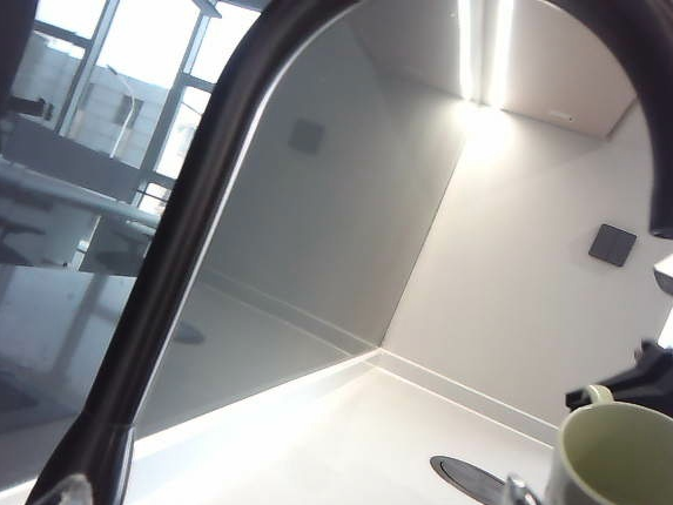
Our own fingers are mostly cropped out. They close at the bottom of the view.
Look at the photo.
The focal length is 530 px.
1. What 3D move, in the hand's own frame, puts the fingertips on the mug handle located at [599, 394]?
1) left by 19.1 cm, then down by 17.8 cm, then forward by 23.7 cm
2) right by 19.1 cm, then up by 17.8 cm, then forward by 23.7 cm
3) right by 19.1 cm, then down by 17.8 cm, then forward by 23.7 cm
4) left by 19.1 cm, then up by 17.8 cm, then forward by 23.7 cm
3
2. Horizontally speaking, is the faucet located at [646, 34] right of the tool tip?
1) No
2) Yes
2
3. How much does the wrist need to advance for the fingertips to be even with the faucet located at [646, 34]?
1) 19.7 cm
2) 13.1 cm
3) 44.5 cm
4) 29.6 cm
2
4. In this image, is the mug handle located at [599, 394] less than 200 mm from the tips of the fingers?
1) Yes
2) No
2
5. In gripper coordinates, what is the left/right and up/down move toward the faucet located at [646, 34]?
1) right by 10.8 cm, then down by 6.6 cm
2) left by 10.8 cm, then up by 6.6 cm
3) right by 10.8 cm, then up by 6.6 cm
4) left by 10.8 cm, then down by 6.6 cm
3
